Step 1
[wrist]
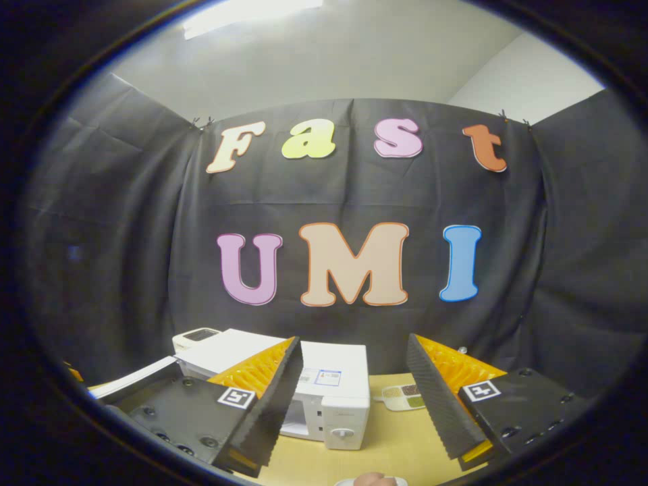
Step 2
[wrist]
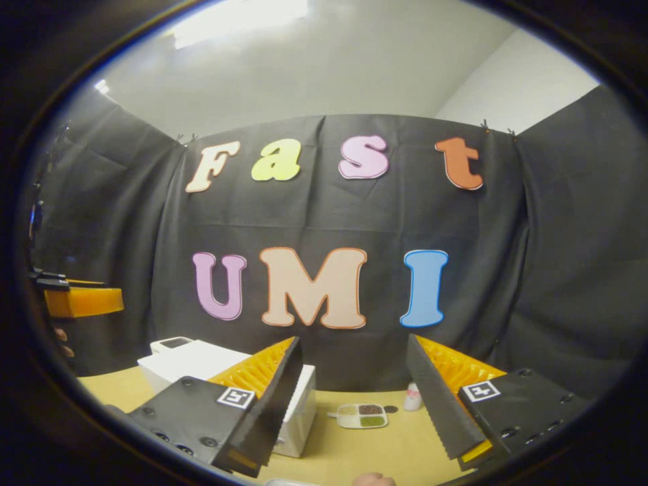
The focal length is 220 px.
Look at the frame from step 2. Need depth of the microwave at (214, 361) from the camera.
45.2 centimetres

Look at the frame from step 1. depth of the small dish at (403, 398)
47.6 centimetres

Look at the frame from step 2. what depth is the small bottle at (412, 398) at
47.7 centimetres

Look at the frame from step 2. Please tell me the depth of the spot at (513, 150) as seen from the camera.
61.8 centimetres

